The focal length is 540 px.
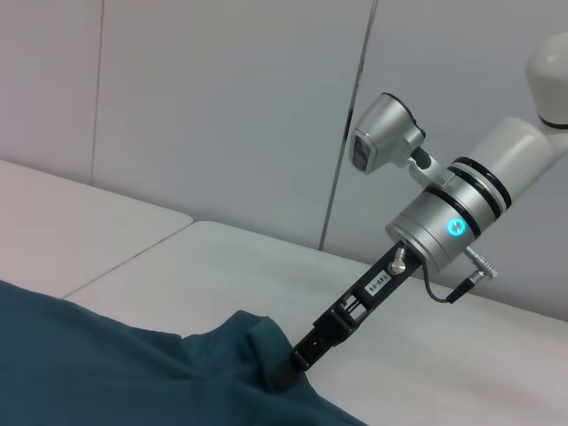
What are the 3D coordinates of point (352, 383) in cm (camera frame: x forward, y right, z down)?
(48.6, 6.7, 15.0)

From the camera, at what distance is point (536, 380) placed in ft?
1.79

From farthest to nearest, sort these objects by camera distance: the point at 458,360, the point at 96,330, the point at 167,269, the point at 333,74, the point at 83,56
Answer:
1. the point at 83,56
2. the point at 333,74
3. the point at 167,269
4. the point at 458,360
5. the point at 96,330

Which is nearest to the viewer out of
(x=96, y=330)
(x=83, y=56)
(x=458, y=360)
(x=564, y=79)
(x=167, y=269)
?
(x=564, y=79)

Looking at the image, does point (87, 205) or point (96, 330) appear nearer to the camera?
point (96, 330)

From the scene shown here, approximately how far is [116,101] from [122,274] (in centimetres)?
33.1

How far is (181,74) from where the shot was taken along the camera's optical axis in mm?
784

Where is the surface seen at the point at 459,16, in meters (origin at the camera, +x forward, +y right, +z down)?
(0.666, 0.221, -0.245)

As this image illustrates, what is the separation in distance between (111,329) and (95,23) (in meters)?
0.51

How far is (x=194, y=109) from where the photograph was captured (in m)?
0.79

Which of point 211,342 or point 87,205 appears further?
point 87,205

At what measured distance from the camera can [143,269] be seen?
24.67 inches

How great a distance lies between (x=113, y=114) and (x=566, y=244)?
66.6 cm

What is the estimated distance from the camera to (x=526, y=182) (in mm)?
431

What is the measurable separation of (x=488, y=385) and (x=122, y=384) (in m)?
0.34

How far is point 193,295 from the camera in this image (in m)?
0.59

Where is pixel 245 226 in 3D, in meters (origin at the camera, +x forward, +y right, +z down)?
(0.824, -0.050, 0.015)

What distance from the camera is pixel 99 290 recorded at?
22.22 inches

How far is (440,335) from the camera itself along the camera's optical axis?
60.2 cm

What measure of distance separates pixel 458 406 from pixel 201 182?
1.610ft

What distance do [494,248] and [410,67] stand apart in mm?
266

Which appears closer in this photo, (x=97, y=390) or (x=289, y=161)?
(x=97, y=390)

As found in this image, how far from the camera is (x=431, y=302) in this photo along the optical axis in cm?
68.1
